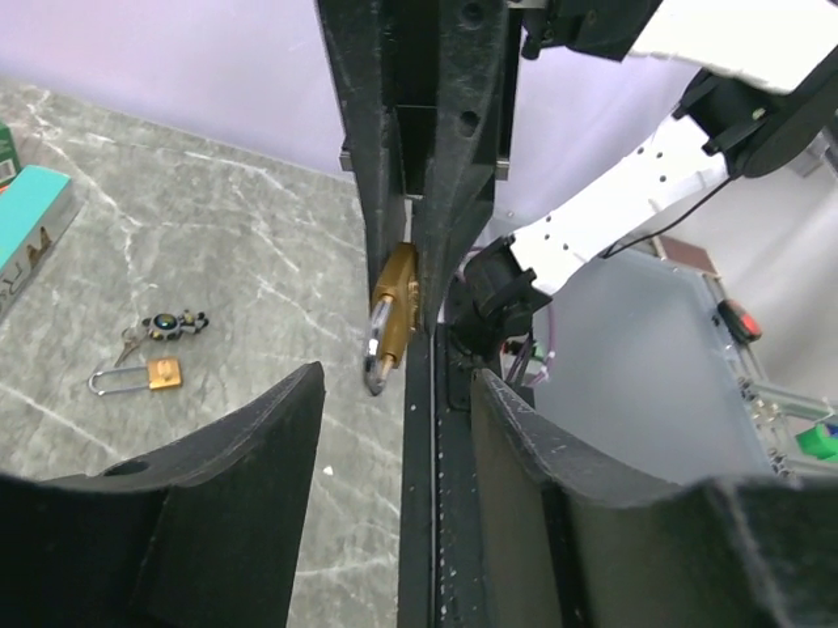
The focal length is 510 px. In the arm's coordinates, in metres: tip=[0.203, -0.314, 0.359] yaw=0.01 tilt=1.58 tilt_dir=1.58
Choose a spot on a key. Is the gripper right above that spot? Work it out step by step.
Key: pixel (132, 339)
Going straight down, the gripper lands at: (269, 603)
Offset right in the image ≈ -0.170 m
Offset up in the image ≈ 0.209 m
Image right, in the arm's axes = (cos(yaw), sin(yaw)) = (cos(0.01), sin(0.01)) = (1.000, 0.010)
Image up, in the arm's axes = (-sin(yaw), cos(yaw)) = (-0.010, 1.000)
Move = offset right × image right + offset up × image up = -0.170 × (1.000, 0.010) + 0.209 × (-0.010, 1.000) = (-0.172, 0.207) m
New position = tip + move = (0.203, -0.314) + (-0.172, 0.207) = (0.031, -0.107) m
Distance to move = √((-0.172)² + 0.207²) = 0.269 m
Lined up (within 0.02 m)? 0.269 ≥ 0.02, so no
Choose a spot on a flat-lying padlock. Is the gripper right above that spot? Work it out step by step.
Flat-lying padlock: pixel (164, 369)
Going straight down, the gripper lands at: (269, 603)
Offset right in the image ≈ -0.131 m
Offset up in the image ≈ 0.178 m
Image right, in the arm's axes = (cos(yaw), sin(yaw)) = (cos(0.01), sin(0.01)) = (1.000, 0.010)
Image up, in the arm's axes = (-sin(yaw), cos(yaw)) = (-0.010, 1.000)
Move = offset right × image right + offset up × image up = -0.131 × (1.000, 0.010) + 0.178 × (-0.010, 1.000) = (-0.133, 0.177) m
New position = tip + move = (0.203, -0.314) + (-0.133, 0.177) = (0.070, -0.137) m
Distance to move = √((-0.133)² + 0.177²) = 0.221 m
Lined up (within 0.02 m)? 0.221 ≥ 0.02, so no
